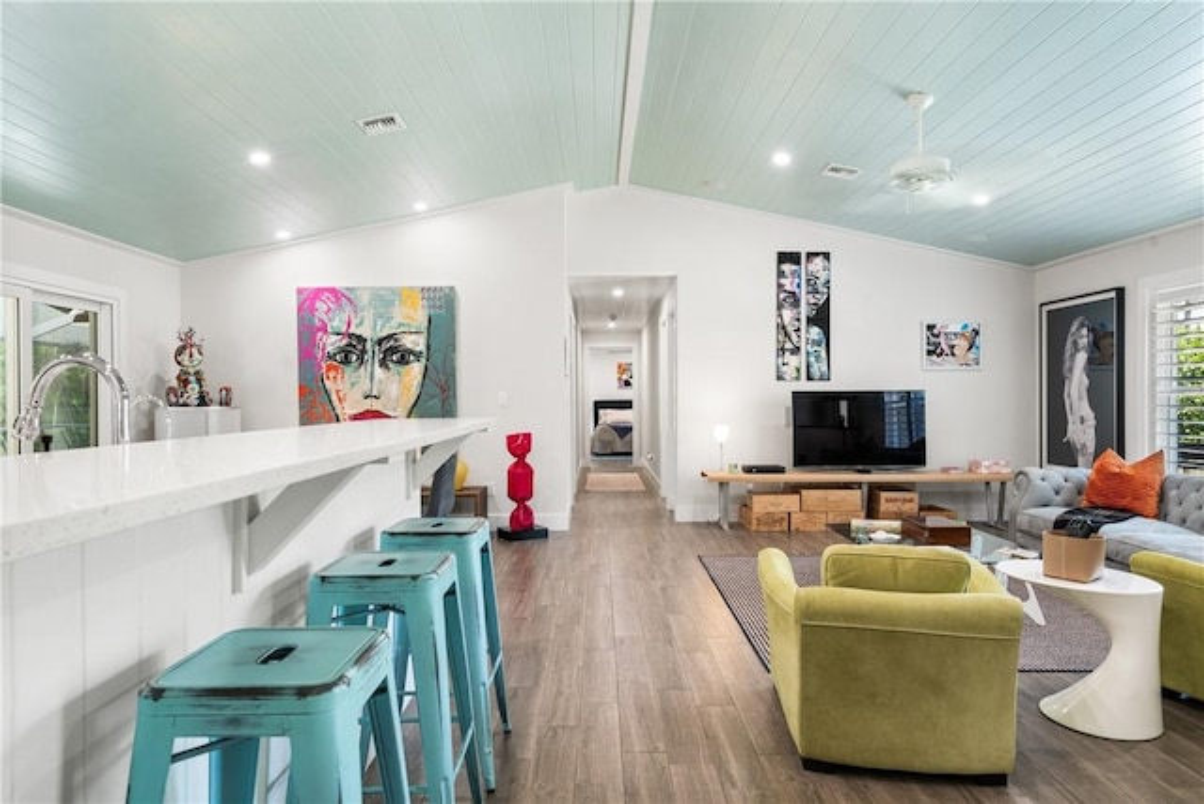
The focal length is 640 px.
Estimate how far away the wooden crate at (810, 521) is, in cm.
583.2
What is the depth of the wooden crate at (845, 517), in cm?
584.0
